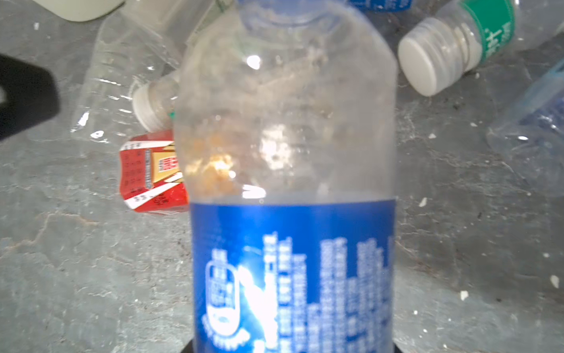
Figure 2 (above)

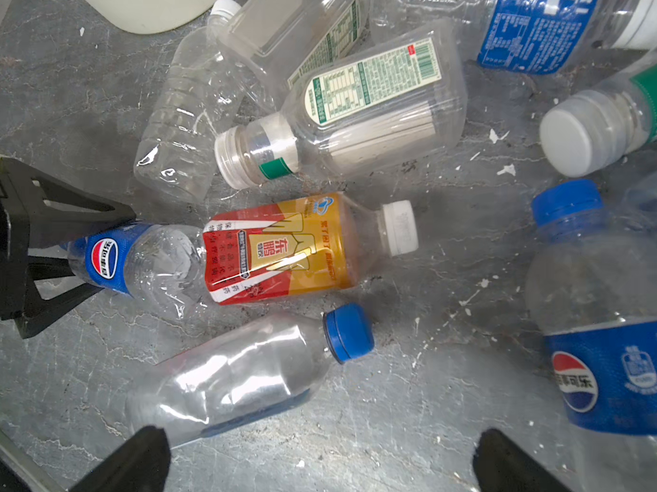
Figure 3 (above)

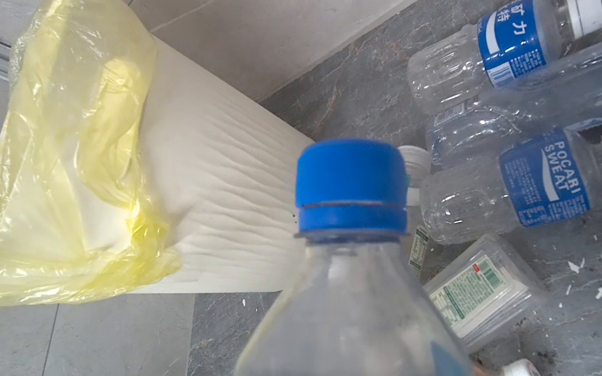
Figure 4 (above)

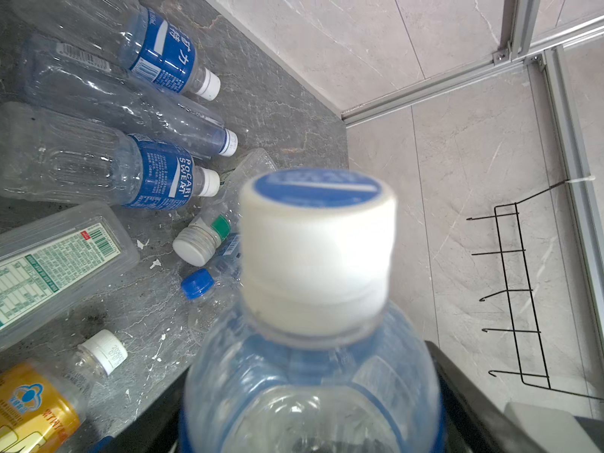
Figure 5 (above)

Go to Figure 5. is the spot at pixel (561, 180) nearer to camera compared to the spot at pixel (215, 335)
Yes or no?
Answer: no
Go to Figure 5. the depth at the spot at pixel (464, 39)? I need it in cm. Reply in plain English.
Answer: 48.5 centimetres.
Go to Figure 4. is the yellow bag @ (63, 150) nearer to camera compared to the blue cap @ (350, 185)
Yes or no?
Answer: no
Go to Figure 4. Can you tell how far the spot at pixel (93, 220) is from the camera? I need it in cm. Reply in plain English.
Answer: I'd estimate 27.8 centimetres.
